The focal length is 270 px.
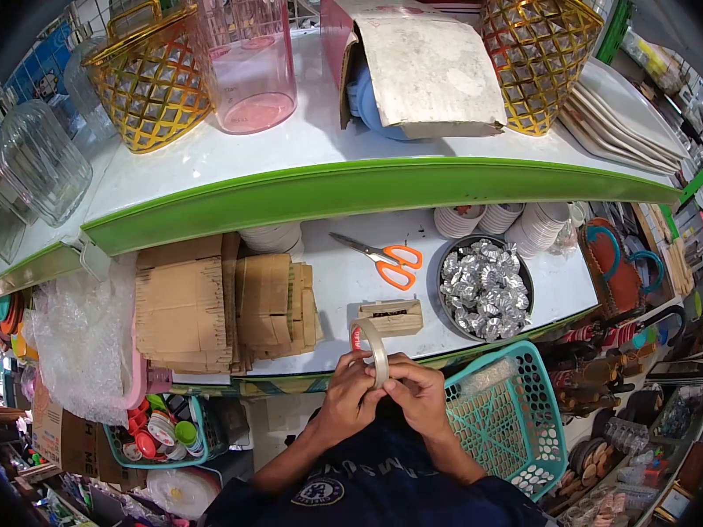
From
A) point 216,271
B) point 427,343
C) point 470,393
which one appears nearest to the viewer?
point 216,271

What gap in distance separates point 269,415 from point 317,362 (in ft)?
3.717

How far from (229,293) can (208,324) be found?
5.6 cm

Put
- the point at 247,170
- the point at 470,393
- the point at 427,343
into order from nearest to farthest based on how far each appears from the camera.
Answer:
the point at 247,170
the point at 427,343
the point at 470,393

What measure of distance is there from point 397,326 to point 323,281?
0.165 m

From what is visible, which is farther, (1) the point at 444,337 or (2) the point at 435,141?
(1) the point at 444,337

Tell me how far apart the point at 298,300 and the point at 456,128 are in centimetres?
34.3

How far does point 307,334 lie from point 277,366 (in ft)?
0.322

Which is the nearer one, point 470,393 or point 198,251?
point 198,251

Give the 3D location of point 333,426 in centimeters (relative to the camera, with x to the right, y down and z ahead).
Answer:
(-2.2, 19.8, 28.5)

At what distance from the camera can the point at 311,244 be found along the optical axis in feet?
1.707

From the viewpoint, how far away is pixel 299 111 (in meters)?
0.175

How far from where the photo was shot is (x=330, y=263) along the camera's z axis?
20.04 inches

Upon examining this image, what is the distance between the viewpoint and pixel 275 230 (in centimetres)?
40.2

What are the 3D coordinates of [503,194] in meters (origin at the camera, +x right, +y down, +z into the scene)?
(0.121, -0.055, 0.185)

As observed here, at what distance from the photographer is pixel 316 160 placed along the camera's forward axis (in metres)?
0.152

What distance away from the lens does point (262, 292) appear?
0.375 m

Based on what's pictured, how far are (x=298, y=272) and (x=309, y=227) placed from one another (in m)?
0.132

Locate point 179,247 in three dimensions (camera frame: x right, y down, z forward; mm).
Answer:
(-251, -23, 336)

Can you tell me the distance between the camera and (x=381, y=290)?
493 mm

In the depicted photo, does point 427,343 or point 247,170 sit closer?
point 247,170

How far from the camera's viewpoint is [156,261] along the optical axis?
326mm

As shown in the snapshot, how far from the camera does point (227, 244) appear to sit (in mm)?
358
